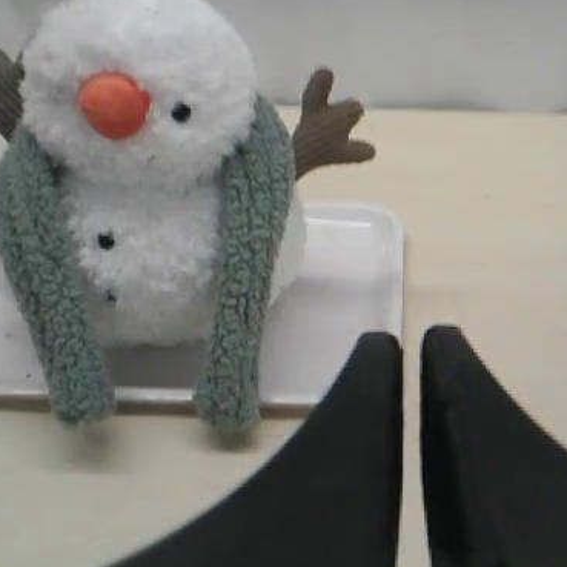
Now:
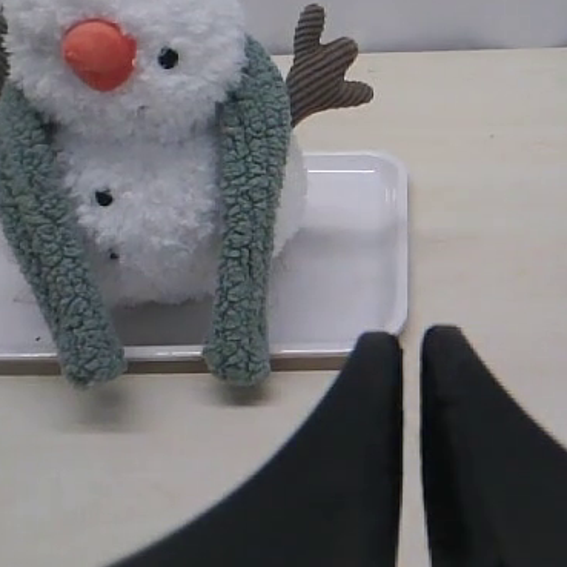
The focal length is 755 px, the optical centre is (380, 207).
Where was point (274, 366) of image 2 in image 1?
[264, 414]
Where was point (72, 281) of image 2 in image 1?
[70, 322]
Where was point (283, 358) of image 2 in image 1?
[274, 407]
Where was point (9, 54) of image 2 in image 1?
[25, 100]
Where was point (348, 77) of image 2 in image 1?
[352, 136]
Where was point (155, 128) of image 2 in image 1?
[163, 177]
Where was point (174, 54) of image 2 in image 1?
[187, 109]
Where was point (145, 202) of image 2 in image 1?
[147, 247]
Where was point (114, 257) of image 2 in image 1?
[112, 299]
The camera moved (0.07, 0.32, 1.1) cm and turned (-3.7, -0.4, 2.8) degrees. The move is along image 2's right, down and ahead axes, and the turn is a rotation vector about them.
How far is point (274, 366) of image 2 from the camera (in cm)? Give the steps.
Match in image 1: (264, 414)
Lens distortion: small
Without the rotation = (264, 414) rotated by (3.7, 0.4, -2.8) degrees = (280, 367)
Shift in x = 280 - 274 = 6 px, too small to triangulate
Depth by eye ≈ 37.5 cm
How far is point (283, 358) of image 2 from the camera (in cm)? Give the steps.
Match in image 1: (274, 407)
Lens distortion: small
Without the rotation = (274, 407) rotated by (3.7, 0.4, -2.8) degrees = (289, 360)
Shift in x = 289 - 283 = 6 px, too small to triangulate
Depth by eye ≈ 37.4 cm
